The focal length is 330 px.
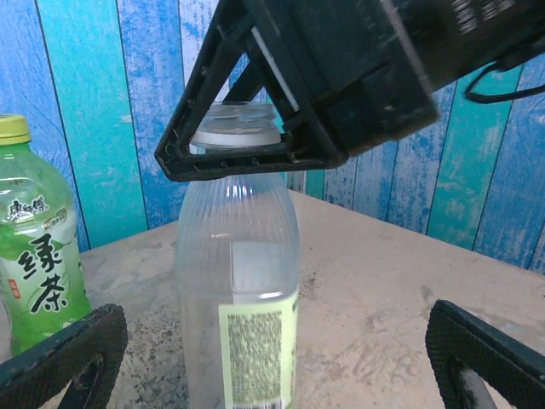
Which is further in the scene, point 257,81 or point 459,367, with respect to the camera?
point 257,81

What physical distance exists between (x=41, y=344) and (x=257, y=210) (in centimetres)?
10.2

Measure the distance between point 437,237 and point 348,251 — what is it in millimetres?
219

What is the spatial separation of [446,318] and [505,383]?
0.02 m

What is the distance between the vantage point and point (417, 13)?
0.10 metres

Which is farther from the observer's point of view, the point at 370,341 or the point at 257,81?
the point at 370,341

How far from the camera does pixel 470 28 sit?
9.6cm

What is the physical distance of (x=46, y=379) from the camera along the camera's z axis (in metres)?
0.07

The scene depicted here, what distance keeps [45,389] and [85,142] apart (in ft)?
1.55

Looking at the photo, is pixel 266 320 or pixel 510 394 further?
pixel 266 320

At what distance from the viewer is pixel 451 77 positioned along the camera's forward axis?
0.11 meters

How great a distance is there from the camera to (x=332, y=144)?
101 millimetres

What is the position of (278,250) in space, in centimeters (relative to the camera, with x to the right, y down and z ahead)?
(0.2, 2.2, 16.4)

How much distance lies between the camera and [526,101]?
1.536 feet

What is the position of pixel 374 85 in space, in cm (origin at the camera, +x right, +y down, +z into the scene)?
(2.6, -3.0, 8.5)

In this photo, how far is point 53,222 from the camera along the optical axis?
24.3cm

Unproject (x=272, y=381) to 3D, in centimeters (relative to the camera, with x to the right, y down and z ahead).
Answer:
(-0.1, 9.4, 17.5)

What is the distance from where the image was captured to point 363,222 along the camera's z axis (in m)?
0.60

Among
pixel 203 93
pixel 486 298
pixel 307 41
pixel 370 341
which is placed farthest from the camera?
pixel 486 298

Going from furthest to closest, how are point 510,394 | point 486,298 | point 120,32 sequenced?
point 120,32
point 486,298
point 510,394

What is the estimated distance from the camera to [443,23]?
0.10 m

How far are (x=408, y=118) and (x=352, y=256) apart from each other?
16.77 inches

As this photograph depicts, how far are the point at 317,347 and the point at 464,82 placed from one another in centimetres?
45.9
